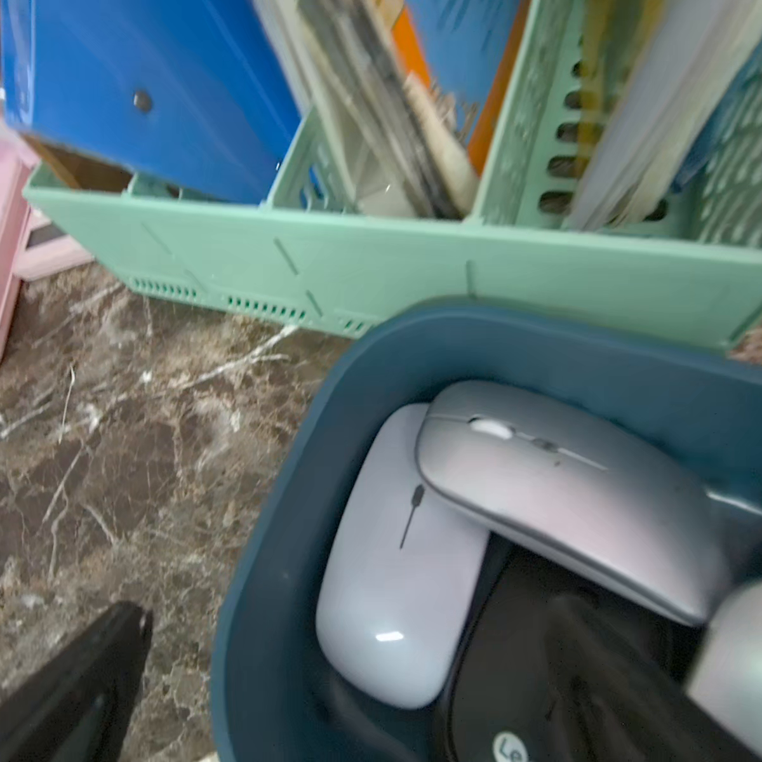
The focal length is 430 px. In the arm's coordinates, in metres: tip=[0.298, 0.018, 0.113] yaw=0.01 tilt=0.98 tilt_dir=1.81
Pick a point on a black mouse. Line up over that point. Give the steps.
Black mouse: at (512, 666)
Where the gripper would land: (406, 624)
Error right in the picture: about 0.036 m
Error up in the picture: about -0.011 m
Picture right, in the arm's axes = (cos(yaw), sin(yaw)) = (cos(0.01), sin(0.01)) = (1.000, 0.010)
Picture up, in the arm's axes = (-sin(yaw), cos(yaw)) = (-0.010, 1.000)
Move = error right * picture right + error up * picture up = 0.036 * (1.000, 0.010) + (-0.011) * (-0.010, 1.000) = (0.036, -0.011) m
Target = tip + move = (0.298, 0.018) + (0.036, -0.011) = (0.334, 0.007) m
Distance to move = sqrt(0.036^2 + (-0.011)^2) = 0.038 m
Lined up before the move (within 0.02 m)? 0.038 >= 0.02, so no
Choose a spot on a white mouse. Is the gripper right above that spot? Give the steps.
White mouse: at (394, 559)
Where the gripper would land: (406, 624)
Error right in the picture: about -0.004 m
Error up in the picture: about 0.021 m
Picture right, in the arm's axes = (cos(yaw), sin(yaw)) = (cos(0.01), sin(0.01)) = (1.000, 0.010)
Picture up, in the arm's axes = (-sin(yaw), cos(yaw)) = (-0.010, 1.000)
Move = error right * picture right + error up * picture up = -0.004 * (1.000, 0.010) + 0.021 * (-0.010, 1.000) = (-0.004, 0.021) m
Target = tip + move = (0.298, 0.018) + (-0.004, 0.021) = (0.294, 0.039) m
Distance to move = sqrt((-0.004)^2 + 0.021^2) = 0.021 m
Lined up (within 0.02 m)? 0.021 >= 0.02, so no
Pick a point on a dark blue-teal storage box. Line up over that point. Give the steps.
Dark blue-teal storage box: at (282, 528)
Where the gripper would land: (406, 624)
Error right in the picture: about -0.038 m
Error up in the picture: about 0.028 m
Picture right, in the arm's axes = (cos(yaw), sin(yaw)) = (cos(0.01), sin(0.01)) = (1.000, 0.010)
Picture up, in the arm's axes = (-sin(yaw), cos(yaw)) = (-0.010, 1.000)
Move = error right * picture right + error up * picture up = -0.038 * (1.000, 0.010) + 0.028 * (-0.010, 1.000) = (-0.038, 0.028) m
Target = tip + move = (0.298, 0.018) + (-0.038, 0.028) = (0.260, 0.046) m
Distance to move = sqrt((-0.038)^2 + 0.028^2) = 0.047 m
Lined up before the move (within 0.02 m)? 0.047 >= 0.02, so no
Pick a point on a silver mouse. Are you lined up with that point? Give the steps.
Silver mouse: at (565, 487)
Where the gripper would land: (406, 624)
Error right in the picture: about 0.059 m
Error up in the picture: about 0.038 m
Picture right, in the arm's axes = (cos(yaw), sin(yaw)) = (cos(0.01), sin(0.01)) = (1.000, 0.010)
Picture up, in the arm's axes = (-sin(yaw), cos(yaw)) = (-0.010, 1.000)
Move = error right * picture right + error up * picture up = 0.059 * (1.000, 0.010) + 0.038 * (-0.010, 1.000) = (0.059, 0.039) m
Target = tip + move = (0.298, 0.018) + (0.059, 0.039) = (0.357, 0.057) m
Distance to move = sqrt(0.059^2 + 0.039^2) = 0.071 m
Lined up (within 0.02 m)? 0.071 >= 0.02, so no
